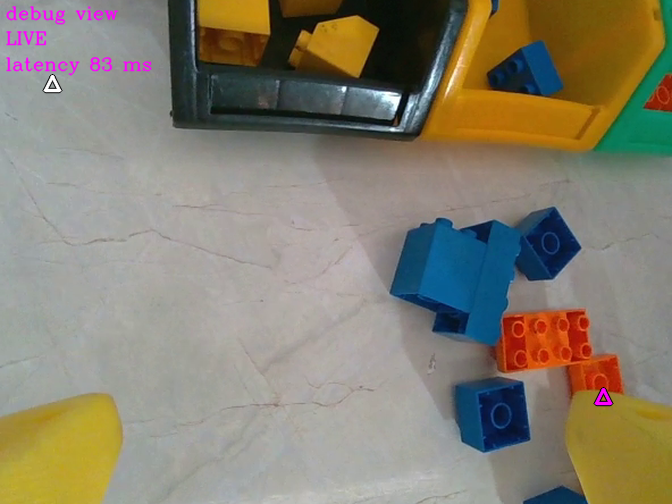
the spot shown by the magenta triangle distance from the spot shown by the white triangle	24.0 cm
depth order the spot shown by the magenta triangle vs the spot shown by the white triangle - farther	the spot shown by the white triangle
